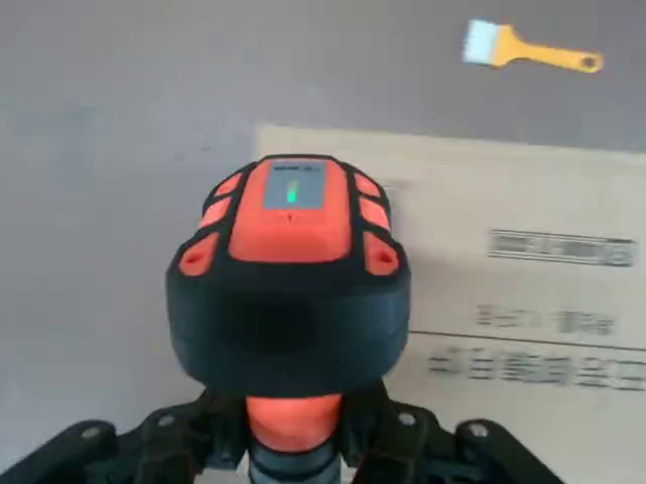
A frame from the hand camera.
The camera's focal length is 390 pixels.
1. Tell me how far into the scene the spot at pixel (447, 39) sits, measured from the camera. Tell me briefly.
418 millimeters, roughly.
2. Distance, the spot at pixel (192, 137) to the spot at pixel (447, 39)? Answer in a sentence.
I get 299 millimeters.
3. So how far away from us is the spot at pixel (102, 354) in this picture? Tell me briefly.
469 millimeters, roughly.
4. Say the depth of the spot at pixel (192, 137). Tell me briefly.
Roughly 437 millimeters from the viewpoint.
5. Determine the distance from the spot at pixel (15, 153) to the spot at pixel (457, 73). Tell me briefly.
Looks like 506 millimeters.
